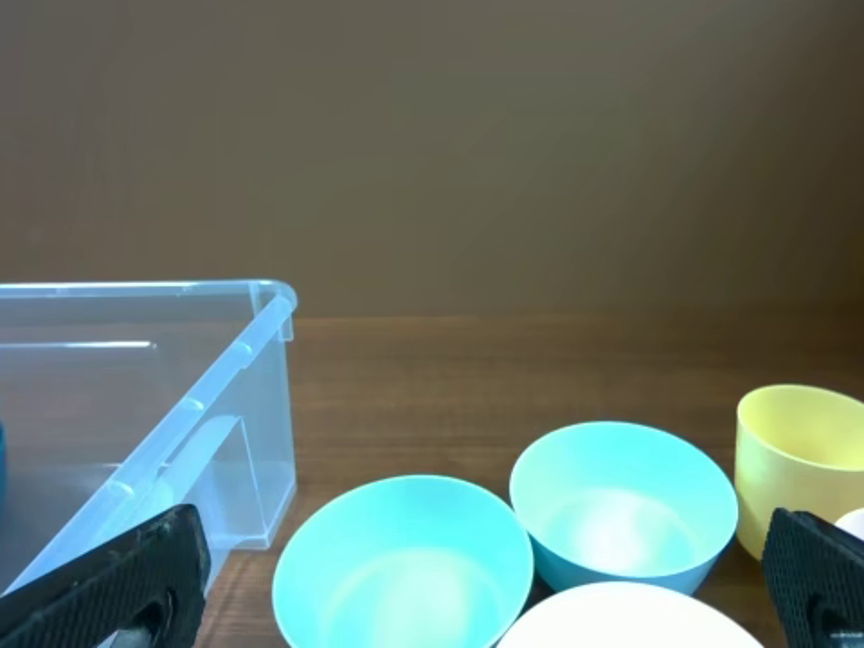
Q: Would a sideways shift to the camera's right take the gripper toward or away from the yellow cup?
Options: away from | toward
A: toward
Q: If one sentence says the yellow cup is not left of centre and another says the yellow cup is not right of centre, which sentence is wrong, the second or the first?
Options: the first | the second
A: the second
